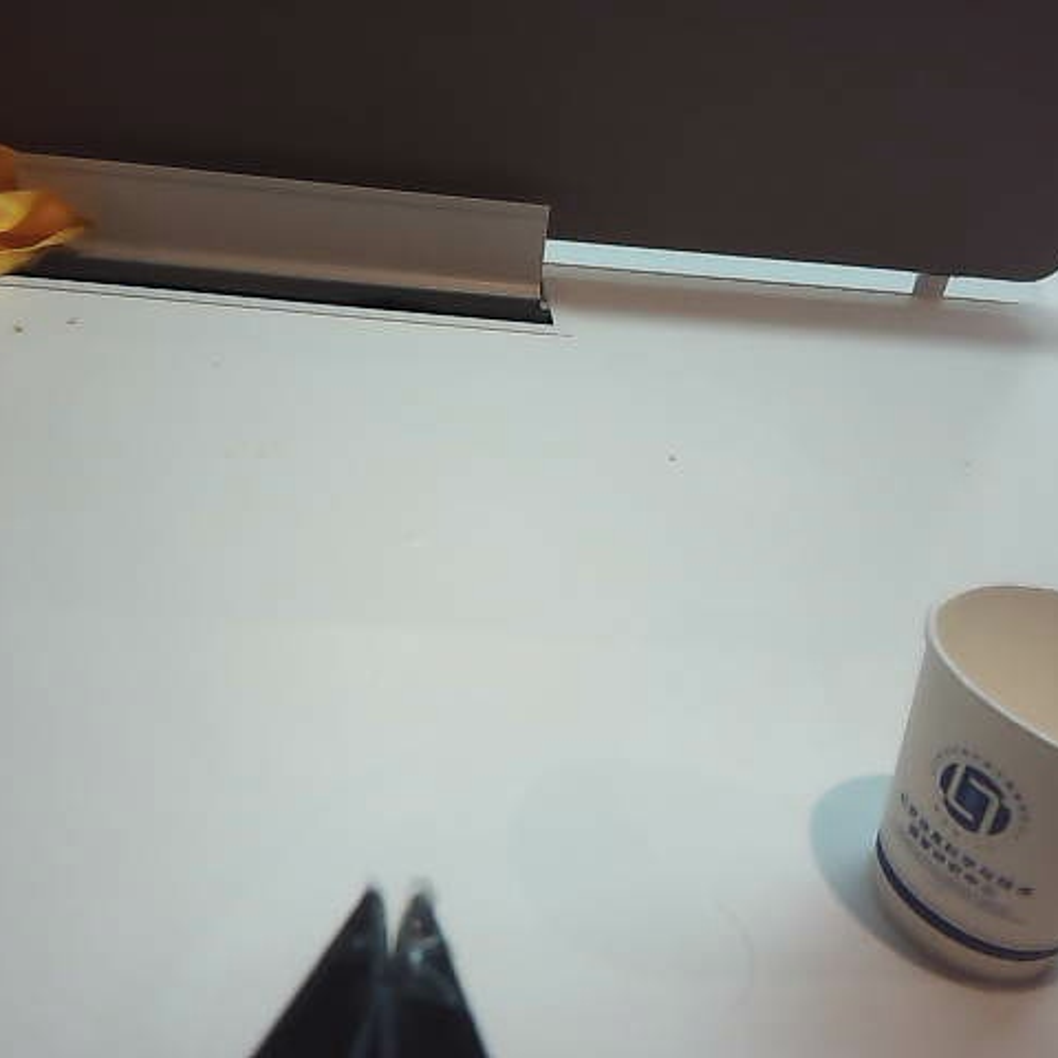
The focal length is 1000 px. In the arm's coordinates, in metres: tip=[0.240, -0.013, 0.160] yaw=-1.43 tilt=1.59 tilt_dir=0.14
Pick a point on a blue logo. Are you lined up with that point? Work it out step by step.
Blue logo: pixel (973, 799)
Where the gripper would land, going straight down: below the picture
Offset right in the picture ≈ 0.130 m
Offset up in the picture ≈ 0.118 m
Picture right, in the arm's axes = (cos(yaw), sin(yaw)) = (cos(-1.43), sin(-1.43)) = (0.140, -0.990)
Picture up, in the arm's axes = (-sin(yaw), cos(yaw)) = (0.990, 0.140)
Move = offset right × picture right + offset up × picture up = 0.130 × (0.140, -0.990) + 0.118 × (0.990, 0.140) = (0.135, -0.112) m
Goal = tip + move = (0.240, -0.013) + (0.135, -0.112) = (0.375, -0.125) m
Length of the move = √(0.135² + (-0.112)²) = 0.175 m
Lined up (within 0.02 m)? 0.175 ≥ 0.02, so no
